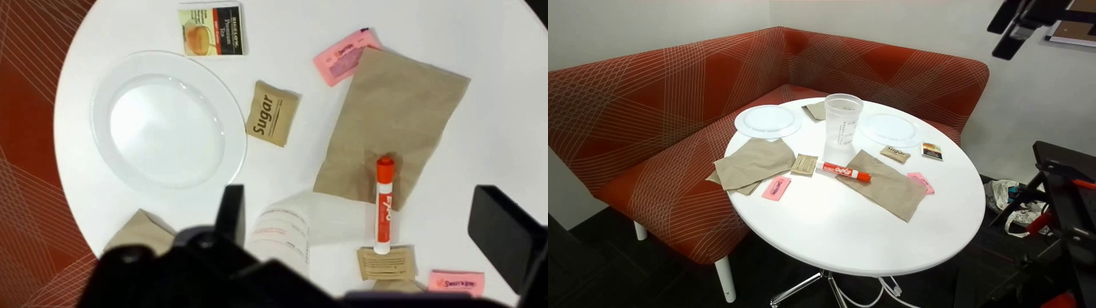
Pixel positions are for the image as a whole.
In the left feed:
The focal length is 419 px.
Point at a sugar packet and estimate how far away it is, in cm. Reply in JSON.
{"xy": [273, 114], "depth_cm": 44.4}
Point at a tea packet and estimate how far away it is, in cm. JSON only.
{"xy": [212, 29], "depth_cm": 41.7}
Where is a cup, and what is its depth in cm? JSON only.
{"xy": [283, 229], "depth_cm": 44.6}
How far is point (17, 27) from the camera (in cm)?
73.7
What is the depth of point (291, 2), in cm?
39.6
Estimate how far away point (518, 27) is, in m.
0.378
